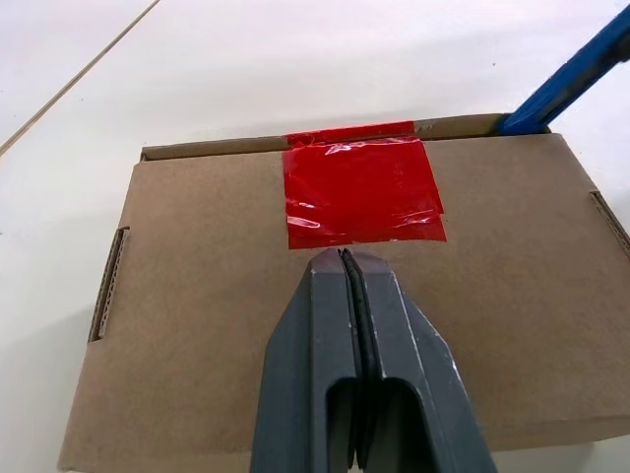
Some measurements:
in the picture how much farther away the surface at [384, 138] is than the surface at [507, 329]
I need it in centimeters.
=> 4.3 centimeters
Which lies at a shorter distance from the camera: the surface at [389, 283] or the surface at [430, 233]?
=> the surface at [389, 283]
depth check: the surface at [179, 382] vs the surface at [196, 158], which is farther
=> the surface at [196, 158]
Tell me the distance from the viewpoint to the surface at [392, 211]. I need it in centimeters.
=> 11.6 centimeters
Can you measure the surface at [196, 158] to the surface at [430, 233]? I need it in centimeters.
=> 8.1 centimeters
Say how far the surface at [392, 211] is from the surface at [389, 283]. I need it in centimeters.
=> 4.6 centimeters
